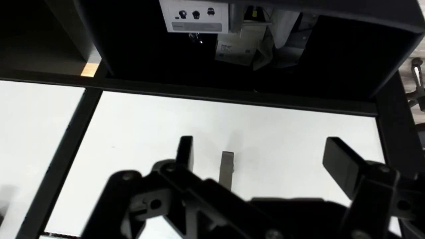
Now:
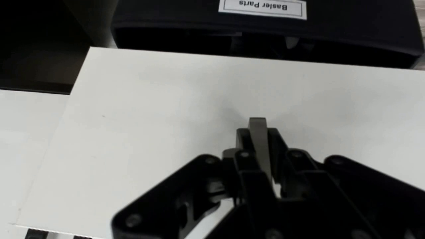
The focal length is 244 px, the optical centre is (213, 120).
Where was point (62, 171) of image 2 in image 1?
out of view
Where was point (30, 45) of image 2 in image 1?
[3, 41]
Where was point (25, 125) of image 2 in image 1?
out of view
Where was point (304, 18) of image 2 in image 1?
out of view
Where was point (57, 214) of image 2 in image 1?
out of view
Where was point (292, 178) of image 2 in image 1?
on the gripper
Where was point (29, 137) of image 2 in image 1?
out of view
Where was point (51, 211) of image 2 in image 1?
out of view
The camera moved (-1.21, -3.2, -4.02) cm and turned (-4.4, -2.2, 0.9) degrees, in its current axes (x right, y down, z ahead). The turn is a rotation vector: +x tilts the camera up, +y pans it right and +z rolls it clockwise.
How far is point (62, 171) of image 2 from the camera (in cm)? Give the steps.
Same point in image 1: out of view, so can't triangulate
Depth ≈ 18.8 cm
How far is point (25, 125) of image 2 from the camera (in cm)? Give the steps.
Same point in image 1: out of view, so can't triangulate
Depth ≈ 34.8 cm
